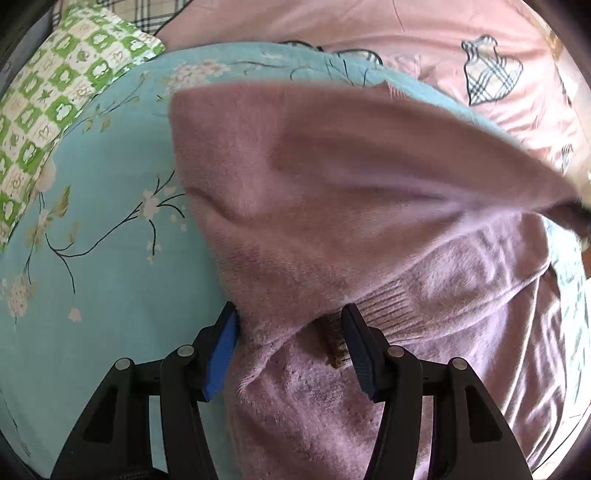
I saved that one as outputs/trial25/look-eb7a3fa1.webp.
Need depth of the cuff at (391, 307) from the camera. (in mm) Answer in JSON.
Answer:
{"result_mm": 132}
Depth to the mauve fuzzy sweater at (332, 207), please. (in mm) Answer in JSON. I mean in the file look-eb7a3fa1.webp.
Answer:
{"result_mm": 142}
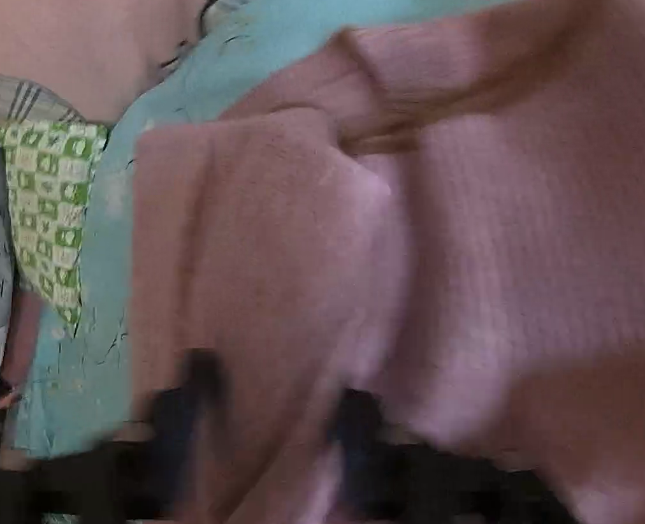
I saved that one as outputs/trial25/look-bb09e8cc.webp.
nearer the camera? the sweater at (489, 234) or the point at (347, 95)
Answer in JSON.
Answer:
{"result": "sweater at (489, 234)"}
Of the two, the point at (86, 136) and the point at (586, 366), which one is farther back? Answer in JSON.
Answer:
{"result": "point at (86, 136)"}
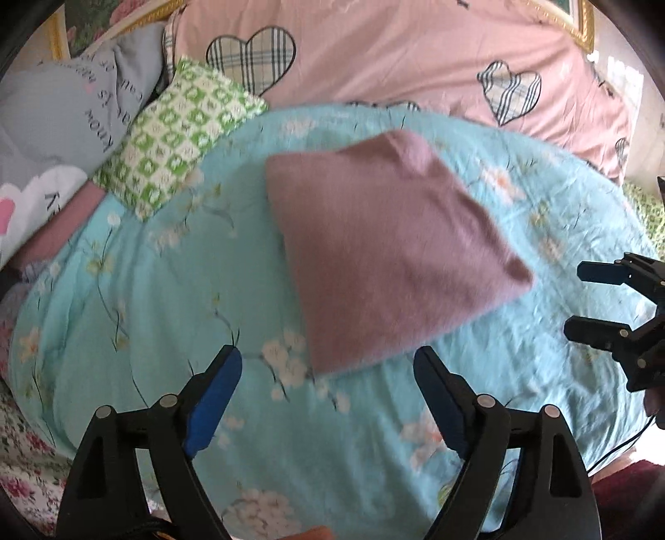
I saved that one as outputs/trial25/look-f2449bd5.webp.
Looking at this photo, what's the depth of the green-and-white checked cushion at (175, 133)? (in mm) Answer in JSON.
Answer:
{"result_mm": 393}
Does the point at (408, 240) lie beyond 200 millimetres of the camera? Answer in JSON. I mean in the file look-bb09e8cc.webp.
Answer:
{"result": false}
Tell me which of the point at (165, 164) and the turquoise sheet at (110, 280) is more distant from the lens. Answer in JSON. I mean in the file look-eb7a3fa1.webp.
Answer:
{"result": "point at (165, 164)"}
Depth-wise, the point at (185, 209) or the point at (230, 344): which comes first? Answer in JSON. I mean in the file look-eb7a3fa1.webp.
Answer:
{"result": "point at (230, 344)"}
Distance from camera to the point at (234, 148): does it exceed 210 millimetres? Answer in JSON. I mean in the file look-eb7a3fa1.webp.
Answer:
{"result": false}
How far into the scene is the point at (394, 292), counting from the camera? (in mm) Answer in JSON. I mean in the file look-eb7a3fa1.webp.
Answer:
{"result_mm": 136}
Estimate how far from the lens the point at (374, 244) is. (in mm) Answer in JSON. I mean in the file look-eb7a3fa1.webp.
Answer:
{"result_mm": 129}
